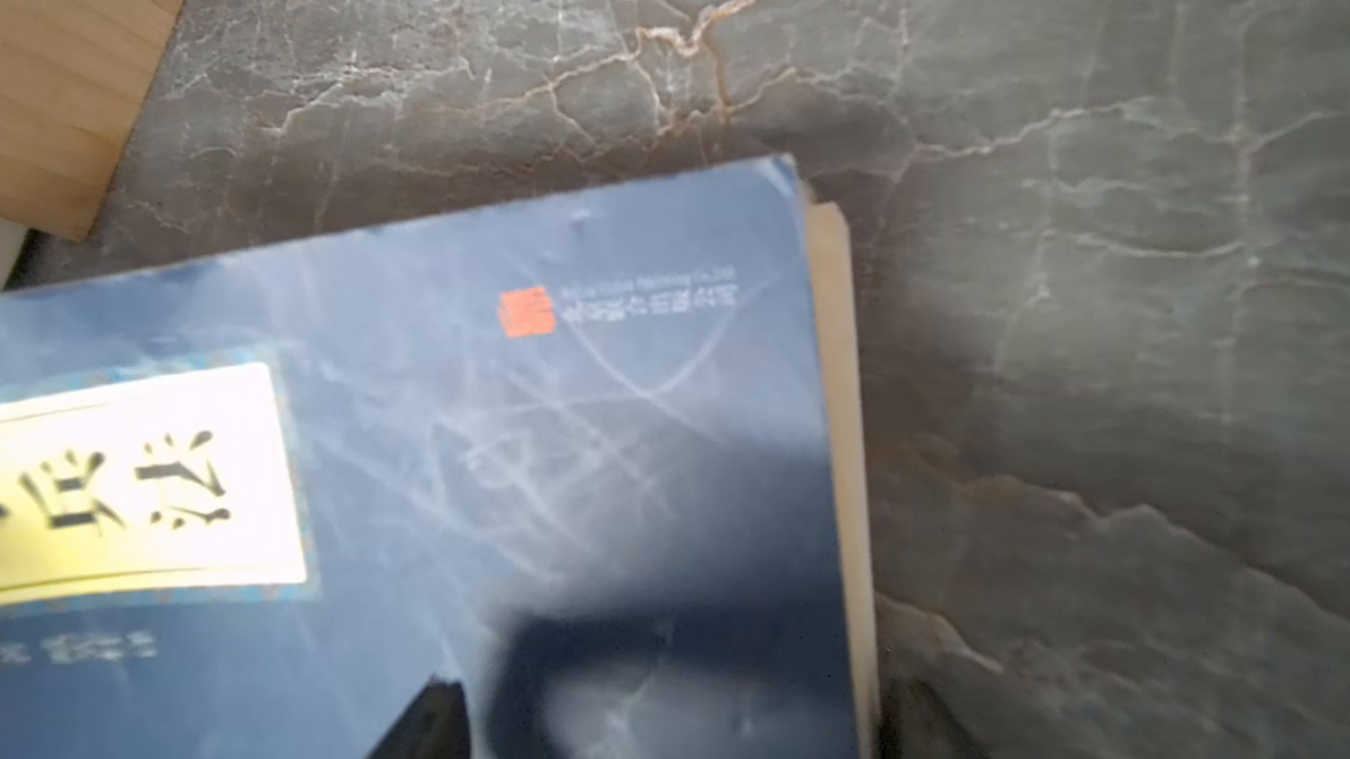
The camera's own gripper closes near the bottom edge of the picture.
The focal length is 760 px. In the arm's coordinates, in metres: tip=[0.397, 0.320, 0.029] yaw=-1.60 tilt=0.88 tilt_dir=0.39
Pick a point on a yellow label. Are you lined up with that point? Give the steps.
Yellow label: pixel (119, 487)
Going straight down, the gripper lands at: (662, 726)
Error right in the picture ≈ -0.075 m
Error up in the picture ≈ 0.028 m
Picture right, in the arm's axes = (cos(yaw), sin(yaw)) = (cos(-1.60), sin(-1.60)) = (-0.029, -1.000)
Picture up, in the arm's axes = (-sin(yaw), cos(yaw)) = (1.000, -0.029)
Move = error right × picture right + error up × picture up = -0.075 × (-0.029, -1.000) + 0.028 × (1.000, -0.029) = (0.030, 0.074) m
Goal = tip + move = (0.397, 0.320) + (0.030, 0.074) = (0.427, 0.394) m
Length of the move = √(0.030² + 0.074²) = 0.080 m
Lined up (within 0.02 m)? 0.080 ≥ 0.02, so no
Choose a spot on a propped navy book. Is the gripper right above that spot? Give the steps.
Propped navy book: pixel (51, 566)
Going straight down, the gripper lands at: (662, 726)
Error right in the picture ≈ -0.090 m
Error up in the picture ≈ 0.017 m
Picture right, in the arm's axes = (cos(yaw), sin(yaw)) = (cos(-1.60), sin(-1.60)) = (-0.029, -1.000)
Picture up, in the arm's axes = (-sin(yaw), cos(yaw)) = (1.000, -0.029)
Move = error right × picture right + error up × picture up = -0.090 × (-0.029, -1.000) + 0.017 × (1.000, -0.029) = (0.020, 0.090) m
Goal = tip + move = (0.397, 0.320) + (0.020, 0.090) = (0.417, 0.410) m
Length of the move = √(0.020² + 0.090²) = 0.092 m
Lined up (within 0.02 m)? 0.092 ≥ 0.02, so no
